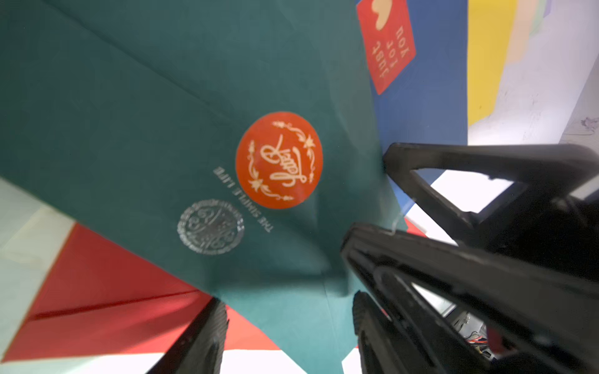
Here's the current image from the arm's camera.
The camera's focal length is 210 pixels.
<question>farther from camera: the green envelope at column 162, row 113 or pixel column 198, row 285? Return JSON.</question>
<answer>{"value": "pixel column 198, row 285"}</answer>
<question>camera to pixel column 400, row 334 distance pls
In centimeters, please. Return JSON.</question>
<answer>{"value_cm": 6.9}</answer>
<question>camera to pixel column 57, row 199 distance pls
In centimeters, please. Return JSON.</question>
<answer>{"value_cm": 5.8}</answer>
